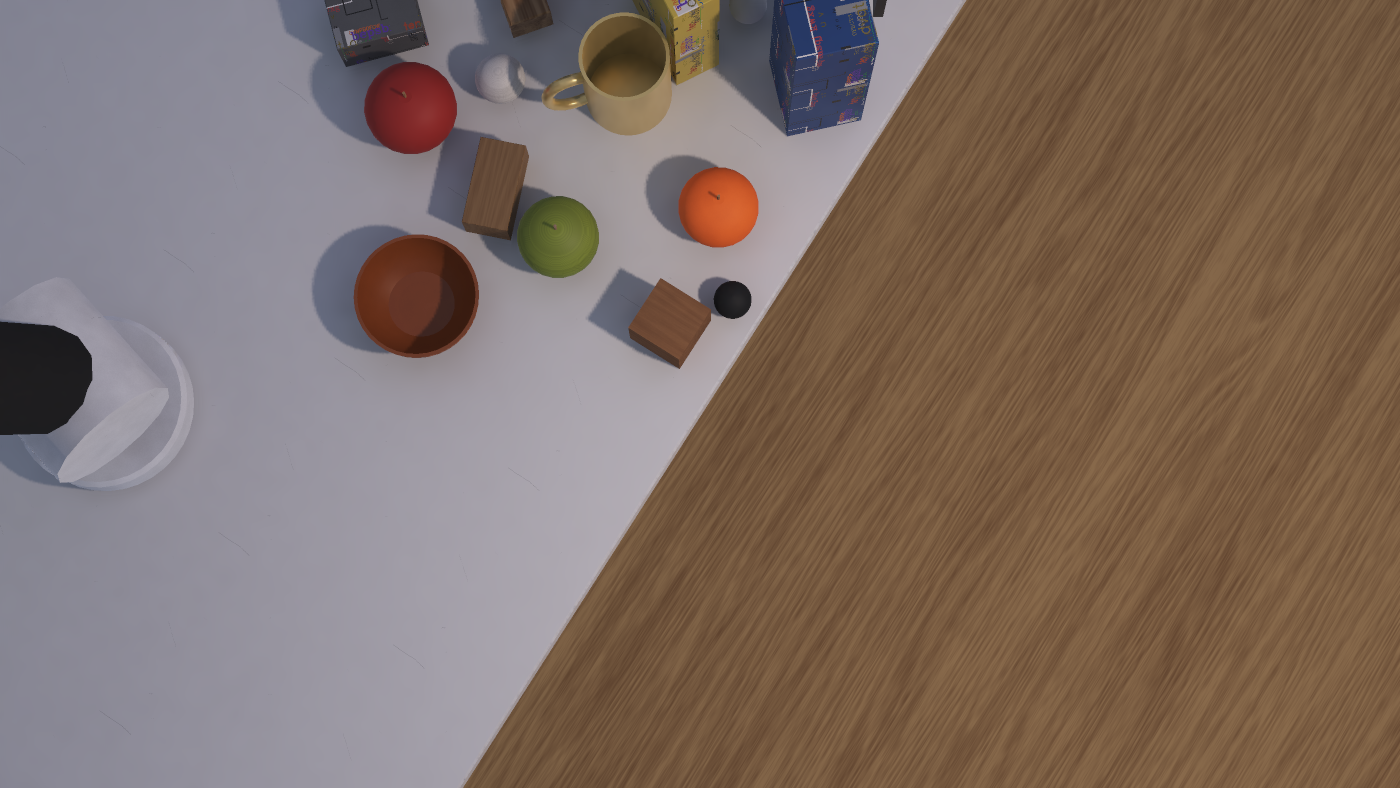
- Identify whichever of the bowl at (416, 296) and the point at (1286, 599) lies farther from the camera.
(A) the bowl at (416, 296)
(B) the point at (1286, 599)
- (B)
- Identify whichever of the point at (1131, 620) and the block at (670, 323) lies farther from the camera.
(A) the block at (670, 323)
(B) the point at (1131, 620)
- (B)
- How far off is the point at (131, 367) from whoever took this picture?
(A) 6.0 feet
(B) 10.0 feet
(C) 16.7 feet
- (A)
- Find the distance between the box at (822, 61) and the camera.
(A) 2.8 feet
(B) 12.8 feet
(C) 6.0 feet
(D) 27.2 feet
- (C)
